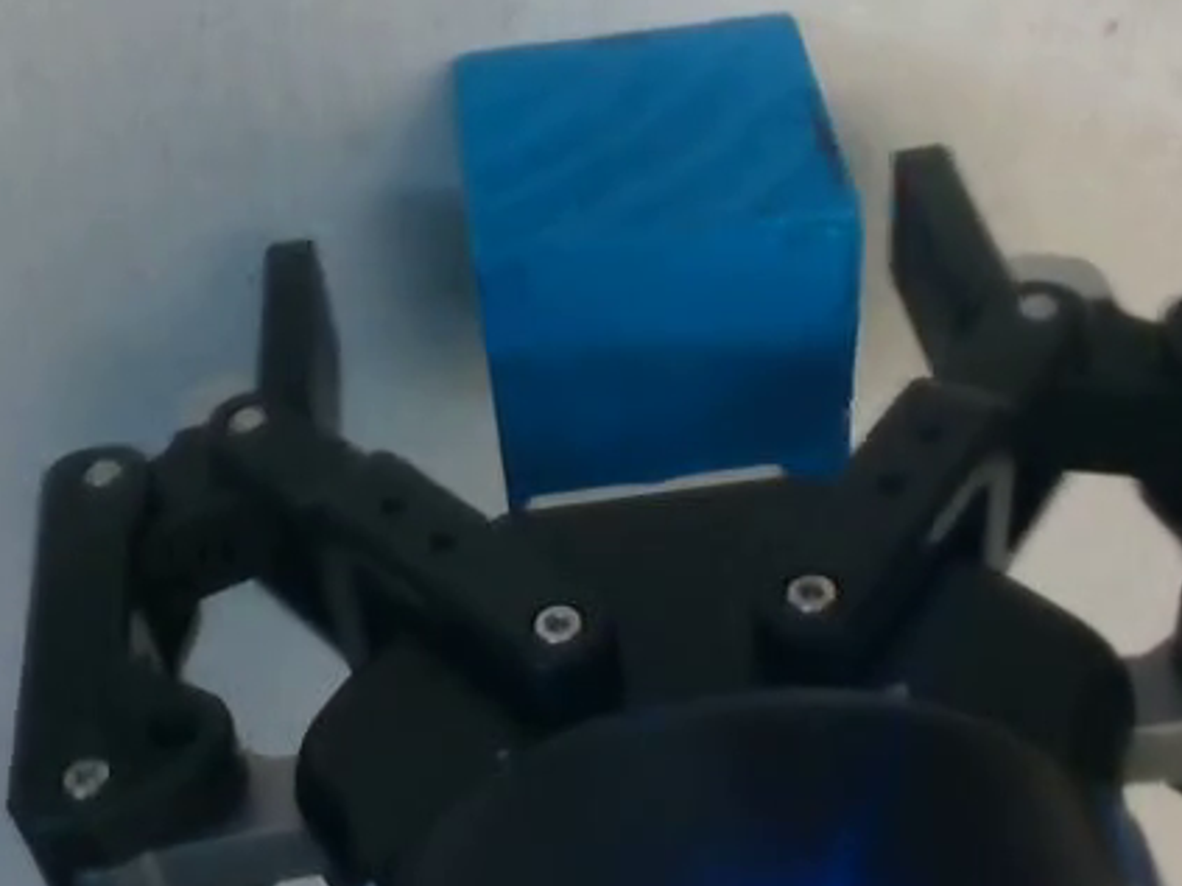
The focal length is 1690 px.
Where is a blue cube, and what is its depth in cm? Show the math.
Pixel: (666, 216)
Edges: (479, 283), (862, 235)
Apparent size = √((862 − 479)² + (283 − 235)²) = 386 px
True size ≈ 4.9 cm
Depth = focal length × true size ÷ apparent size = 1690 × 4.9 ÷ 386 = 21.5 cm
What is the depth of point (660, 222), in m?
0.218
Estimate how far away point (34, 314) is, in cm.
28.5
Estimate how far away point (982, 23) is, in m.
0.249
